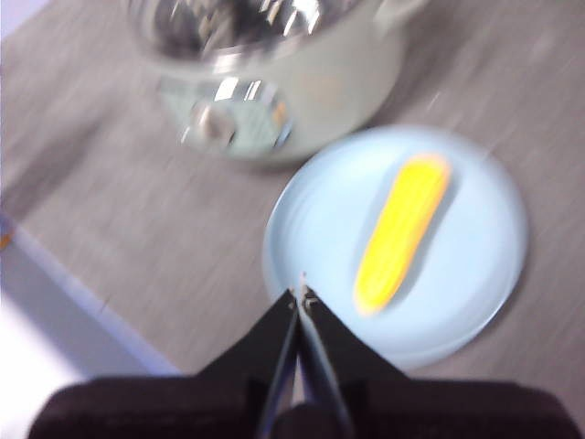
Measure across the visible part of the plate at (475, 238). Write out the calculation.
Actual size ≈ 19.9 cm
Edges: (292, 179), (509, 294)
Size in the image = √((509 − 292)² + (294 − 179)²) = 246 px
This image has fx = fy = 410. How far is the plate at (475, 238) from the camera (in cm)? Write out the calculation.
Depth = focal length × actual size ÷ size in the image = 410 × 19.9 ÷ 246 = 33.2 cm
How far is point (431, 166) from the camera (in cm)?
33.8
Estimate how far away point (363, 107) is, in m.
0.378
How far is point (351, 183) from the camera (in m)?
0.388
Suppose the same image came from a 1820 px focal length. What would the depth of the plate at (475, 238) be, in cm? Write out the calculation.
Depth = focal length × actual size ÷ size in the image = 1820 × 19.9 ÷ 246 = 147.2 cm
